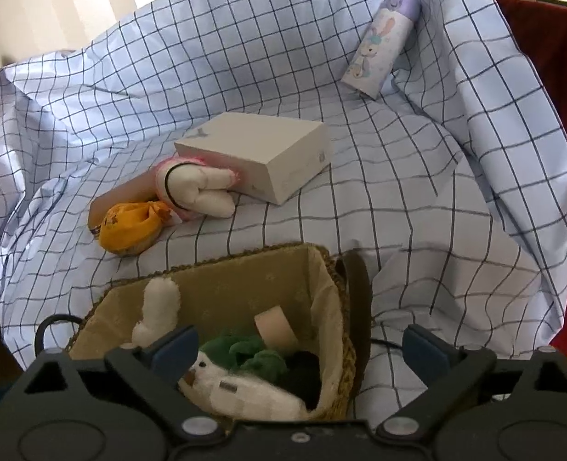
The offset in depth of the spot at (x=406, y=110) relative to the spot at (x=201, y=428) is 15.4 in.
From the camera's viewpoint, the closer of the spot at (x=65, y=400) and the spot at (x=406, y=277) is the spot at (x=65, y=400).
From the lens, the spot at (x=496, y=129) is about 10.5 in away.
Between the spot at (x=201, y=428) and the spot at (x=406, y=277), the distance is 10.0 in.
